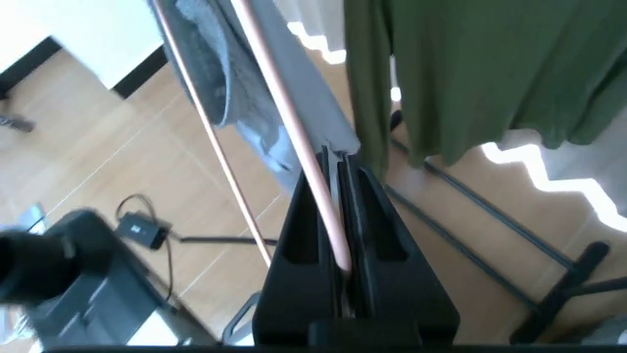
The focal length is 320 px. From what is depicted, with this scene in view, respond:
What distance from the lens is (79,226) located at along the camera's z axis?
0.430 m

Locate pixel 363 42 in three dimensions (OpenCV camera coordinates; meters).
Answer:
(0.070, -0.180, 0.426)

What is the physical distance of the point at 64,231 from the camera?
0.427 m

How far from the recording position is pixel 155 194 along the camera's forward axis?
140.2cm

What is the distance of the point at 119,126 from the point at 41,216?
56.8 centimetres

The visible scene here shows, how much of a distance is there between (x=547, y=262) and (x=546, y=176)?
26.0 cm

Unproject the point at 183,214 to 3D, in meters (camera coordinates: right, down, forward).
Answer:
(-0.532, 0.156, 1.326)

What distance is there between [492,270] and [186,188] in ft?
3.853

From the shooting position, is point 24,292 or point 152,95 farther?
point 152,95

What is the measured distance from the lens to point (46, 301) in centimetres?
39.7

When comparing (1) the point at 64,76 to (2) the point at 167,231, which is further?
(1) the point at 64,76

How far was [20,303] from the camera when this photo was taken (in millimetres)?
375

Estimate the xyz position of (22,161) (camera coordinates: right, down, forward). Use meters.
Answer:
(-1.574, -0.084, 1.715)

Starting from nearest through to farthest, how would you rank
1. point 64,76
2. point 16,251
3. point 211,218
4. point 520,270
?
1. point 16,251
2. point 520,270
3. point 211,218
4. point 64,76

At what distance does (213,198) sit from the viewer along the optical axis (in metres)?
1.314

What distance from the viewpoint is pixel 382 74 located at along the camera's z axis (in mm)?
482

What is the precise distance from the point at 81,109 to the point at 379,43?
1886 mm

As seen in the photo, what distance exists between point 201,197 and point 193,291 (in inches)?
14.64

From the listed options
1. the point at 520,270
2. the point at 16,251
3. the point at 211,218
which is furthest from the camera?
the point at 211,218

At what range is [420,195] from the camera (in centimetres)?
105.7

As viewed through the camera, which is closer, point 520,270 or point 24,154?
point 520,270

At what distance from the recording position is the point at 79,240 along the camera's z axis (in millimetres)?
420

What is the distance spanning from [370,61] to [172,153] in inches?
48.57
